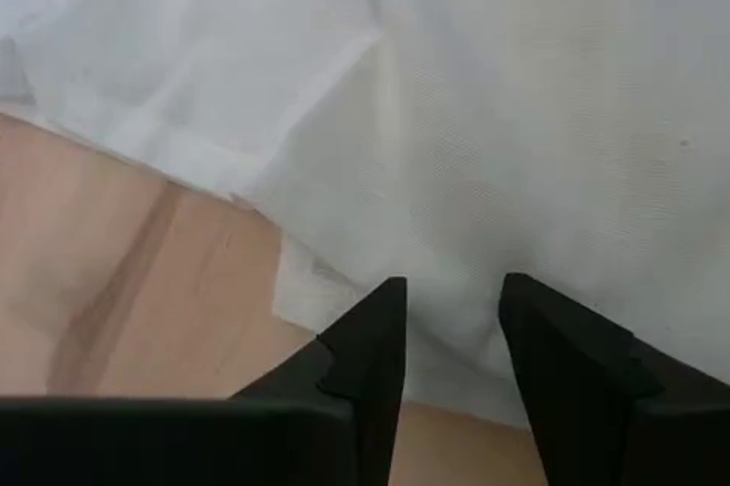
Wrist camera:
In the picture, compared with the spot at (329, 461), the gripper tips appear higher.
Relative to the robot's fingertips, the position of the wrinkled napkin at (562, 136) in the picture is higher.
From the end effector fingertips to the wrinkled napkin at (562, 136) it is 2 inches.
